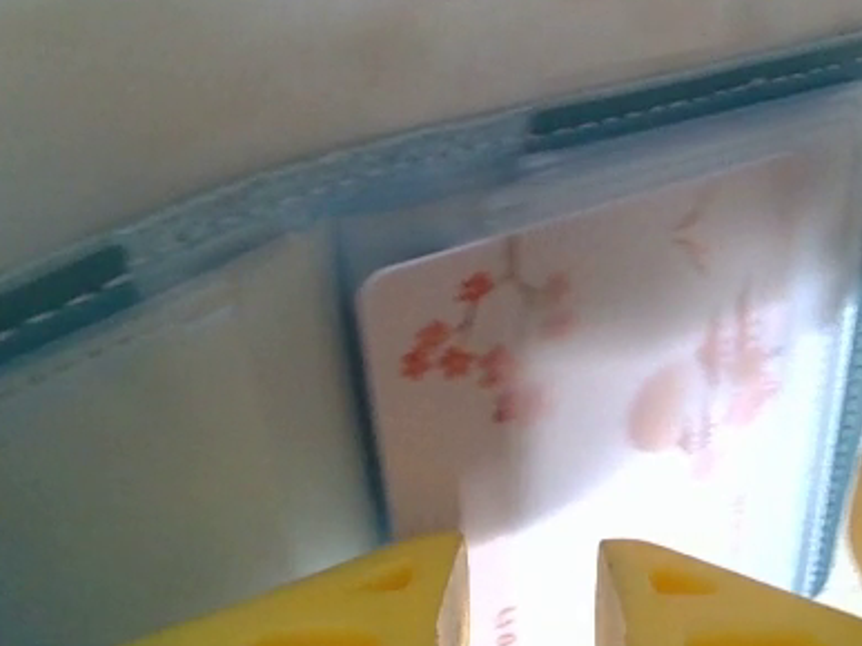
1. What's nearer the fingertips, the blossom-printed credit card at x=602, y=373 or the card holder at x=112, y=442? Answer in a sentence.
Measured against the blossom-printed credit card at x=602, y=373 and the card holder at x=112, y=442, the gripper tips sit closer to the blossom-printed credit card.
